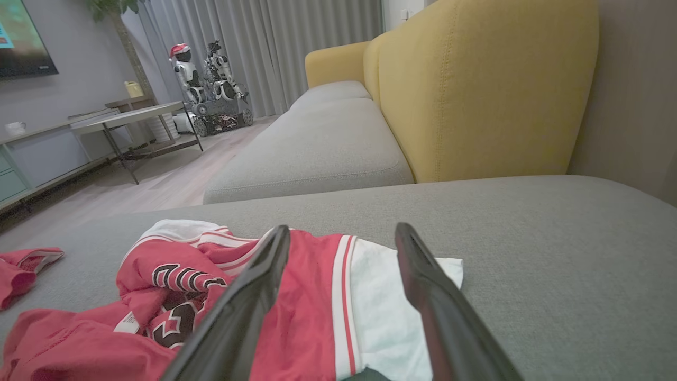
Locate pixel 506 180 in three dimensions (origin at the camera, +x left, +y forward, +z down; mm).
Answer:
(-281, 432, -53)

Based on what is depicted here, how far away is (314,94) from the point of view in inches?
80.60

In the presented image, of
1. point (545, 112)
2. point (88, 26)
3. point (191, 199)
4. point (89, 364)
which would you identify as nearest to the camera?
point (89, 364)

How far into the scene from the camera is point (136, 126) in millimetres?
2888

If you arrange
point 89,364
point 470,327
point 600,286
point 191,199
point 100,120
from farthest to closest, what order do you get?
point 100,120, point 191,199, point 600,286, point 89,364, point 470,327

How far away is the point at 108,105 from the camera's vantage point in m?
2.384

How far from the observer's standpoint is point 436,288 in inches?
2.99

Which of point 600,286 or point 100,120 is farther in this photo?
point 100,120

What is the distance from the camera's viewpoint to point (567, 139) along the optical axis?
0.513 m

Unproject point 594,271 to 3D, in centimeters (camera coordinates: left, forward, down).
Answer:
(-23.8, 23.4, 5.5)

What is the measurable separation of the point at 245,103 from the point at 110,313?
3.449m

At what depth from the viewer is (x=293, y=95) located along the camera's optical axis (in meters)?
3.572

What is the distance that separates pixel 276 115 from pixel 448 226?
12.425 ft

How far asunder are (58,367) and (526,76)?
0.701 meters

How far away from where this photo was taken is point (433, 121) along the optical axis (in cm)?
53.5

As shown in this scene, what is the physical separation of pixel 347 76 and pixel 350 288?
279.3 centimetres

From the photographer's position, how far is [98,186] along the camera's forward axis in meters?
2.005

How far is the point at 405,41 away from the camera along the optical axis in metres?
0.702

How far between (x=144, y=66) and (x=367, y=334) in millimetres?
4181

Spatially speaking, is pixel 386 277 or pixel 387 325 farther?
pixel 386 277

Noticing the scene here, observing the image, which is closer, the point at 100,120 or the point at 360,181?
the point at 360,181

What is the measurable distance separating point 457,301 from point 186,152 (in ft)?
9.553

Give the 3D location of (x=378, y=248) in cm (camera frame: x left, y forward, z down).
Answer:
(-4.3, 28.8, 4.1)
